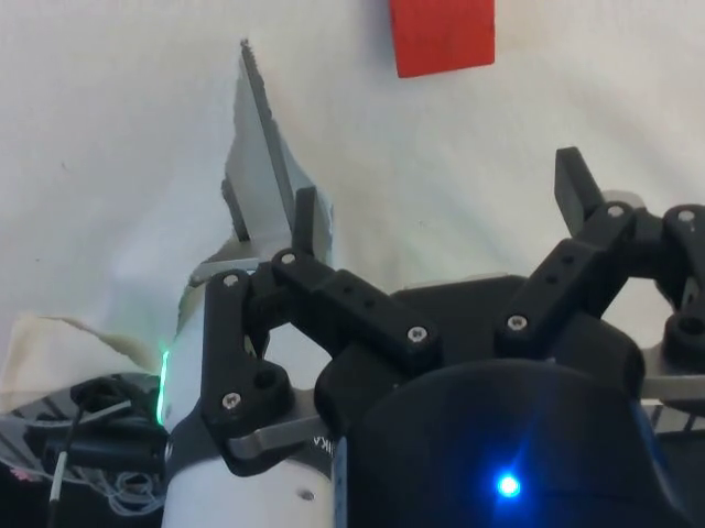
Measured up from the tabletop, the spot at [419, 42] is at 2.0in.
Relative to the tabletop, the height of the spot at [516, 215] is 0.0in.
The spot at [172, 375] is 2.6in above the tabletop.
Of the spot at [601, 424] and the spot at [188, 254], the spot at [601, 424] is higher.
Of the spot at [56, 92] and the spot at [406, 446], the spot at [56, 92] is lower.
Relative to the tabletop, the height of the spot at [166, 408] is 3.5in.
